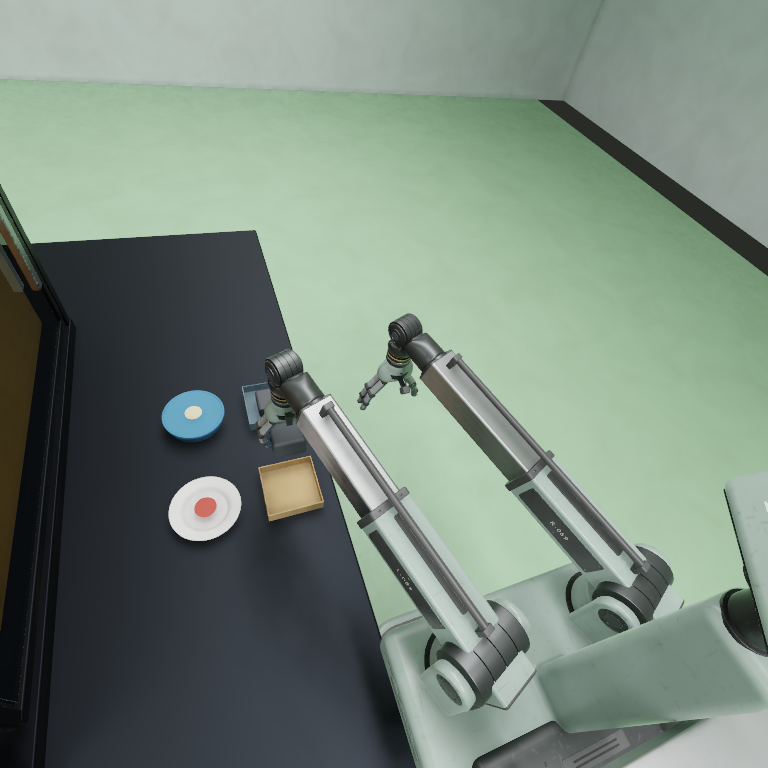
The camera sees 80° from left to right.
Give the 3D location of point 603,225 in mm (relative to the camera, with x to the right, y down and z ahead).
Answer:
(2009, -1451, 4160)

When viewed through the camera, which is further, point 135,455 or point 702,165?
point 702,165

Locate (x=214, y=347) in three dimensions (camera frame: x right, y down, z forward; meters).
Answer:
(-0.589, -0.127, 1.580)

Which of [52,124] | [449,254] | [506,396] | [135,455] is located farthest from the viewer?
[52,124]

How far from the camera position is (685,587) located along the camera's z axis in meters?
2.057

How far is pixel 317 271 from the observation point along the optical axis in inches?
122.74

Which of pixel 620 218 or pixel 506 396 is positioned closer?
pixel 506 396

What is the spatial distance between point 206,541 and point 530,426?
1866 millimetres

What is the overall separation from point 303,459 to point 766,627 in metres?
1.087

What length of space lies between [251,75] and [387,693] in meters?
5.753

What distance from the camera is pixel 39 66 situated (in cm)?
426.6

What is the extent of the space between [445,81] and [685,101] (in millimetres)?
2670

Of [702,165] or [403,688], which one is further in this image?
[702,165]

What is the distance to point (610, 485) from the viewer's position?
2350 mm

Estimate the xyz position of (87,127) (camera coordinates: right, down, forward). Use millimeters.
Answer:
(-2551, -2207, 3910)

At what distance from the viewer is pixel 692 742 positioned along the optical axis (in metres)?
0.561

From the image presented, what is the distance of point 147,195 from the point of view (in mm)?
3396

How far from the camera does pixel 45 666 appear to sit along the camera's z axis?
92.7cm

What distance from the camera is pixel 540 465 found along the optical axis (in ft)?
2.962

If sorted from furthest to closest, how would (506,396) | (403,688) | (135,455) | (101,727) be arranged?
(506,396) > (135,455) > (101,727) > (403,688)

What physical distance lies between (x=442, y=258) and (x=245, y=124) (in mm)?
2557

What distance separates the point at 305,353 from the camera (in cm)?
262.1

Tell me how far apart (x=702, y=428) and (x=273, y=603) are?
106.73 inches
